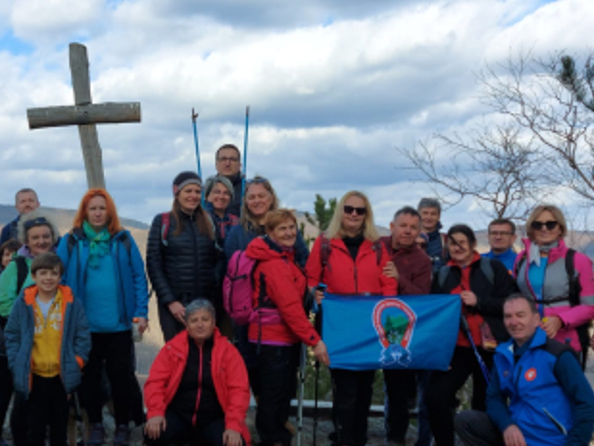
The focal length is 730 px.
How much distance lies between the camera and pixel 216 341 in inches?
231

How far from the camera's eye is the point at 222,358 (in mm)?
5841

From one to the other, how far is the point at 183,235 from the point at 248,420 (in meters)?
2.40

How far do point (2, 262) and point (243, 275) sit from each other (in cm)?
266

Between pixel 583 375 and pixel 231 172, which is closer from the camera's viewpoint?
pixel 583 375

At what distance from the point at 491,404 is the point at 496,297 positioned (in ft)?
3.08

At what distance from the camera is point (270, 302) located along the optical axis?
612cm

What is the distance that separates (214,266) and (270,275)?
0.76 metres

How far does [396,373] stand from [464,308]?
2.88 ft

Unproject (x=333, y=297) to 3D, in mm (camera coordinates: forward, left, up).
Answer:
(6545, -312, -665)

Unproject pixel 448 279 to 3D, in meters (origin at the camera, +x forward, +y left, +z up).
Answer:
(6.71, -1.35, -0.52)

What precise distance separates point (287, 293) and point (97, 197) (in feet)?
6.23

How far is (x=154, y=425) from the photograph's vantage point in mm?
5596

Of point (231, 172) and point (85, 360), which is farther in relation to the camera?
point (231, 172)

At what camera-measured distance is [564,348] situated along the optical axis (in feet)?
18.6

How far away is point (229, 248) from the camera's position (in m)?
6.69

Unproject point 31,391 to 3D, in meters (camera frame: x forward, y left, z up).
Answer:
(5.68, 2.15, -1.36)

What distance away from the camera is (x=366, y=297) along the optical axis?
6.50 meters

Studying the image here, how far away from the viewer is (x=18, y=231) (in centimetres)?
744

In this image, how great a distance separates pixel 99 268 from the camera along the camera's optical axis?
245 inches
